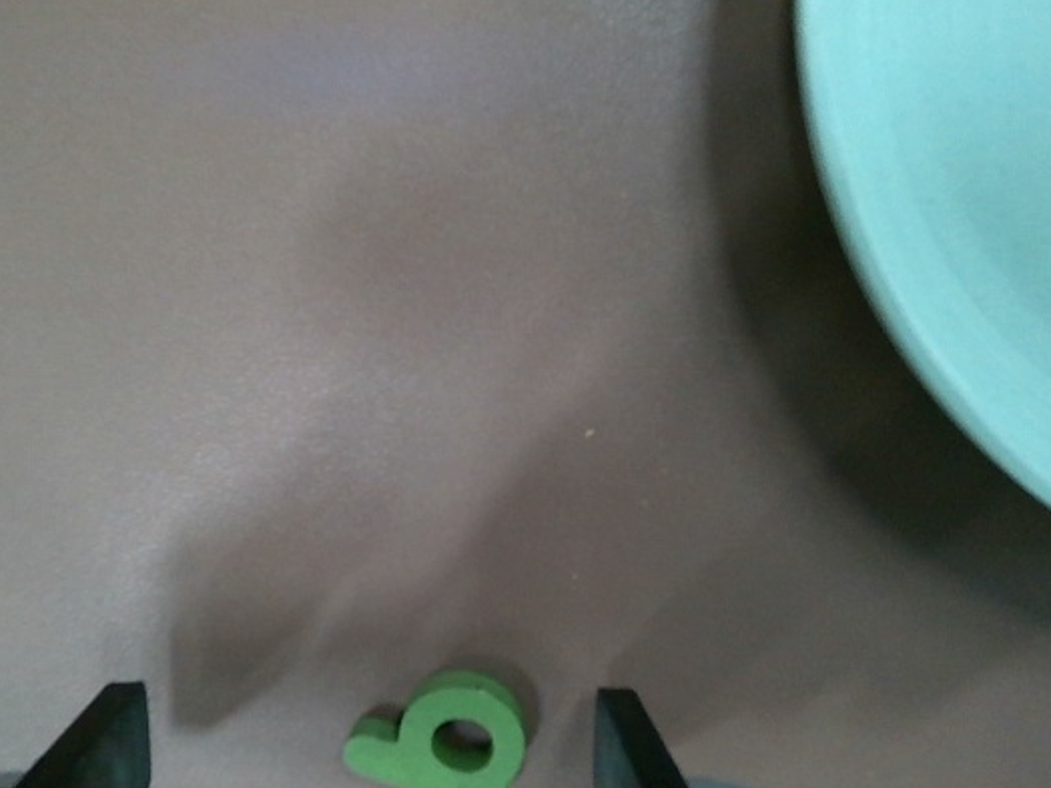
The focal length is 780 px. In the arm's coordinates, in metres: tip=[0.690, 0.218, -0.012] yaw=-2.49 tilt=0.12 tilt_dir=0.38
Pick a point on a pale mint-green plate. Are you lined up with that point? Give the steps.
Pale mint-green plate: pixel (931, 39)
Where the gripper would land: (379, 706)
Error right in the picture ~ 0.095 m
Error up in the picture ~ 0.123 m
Picture right, in the arm's axes = (cos(yaw), sin(yaw)) = (cos(-2.49), sin(-2.49)) = (-0.795, -0.606)
Picture up, in the arm's axes = (-sin(yaw), cos(yaw)) = (0.606, -0.795)
Move = error right * picture right + error up * picture up = 0.095 * (-0.795, -0.606) + 0.123 * (0.606, -0.795) = (-0.001, -0.155) m
Target = tip + move = (0.690, 0.218) + (-0.001, -0.155) = (0.689, 0.063) m
Distance to move = sqrt((-0.001)**2 + (-0.155)**2) = 0.155 m
Lined up (within 0.02 m)? 0.155 >= 0.02, so no
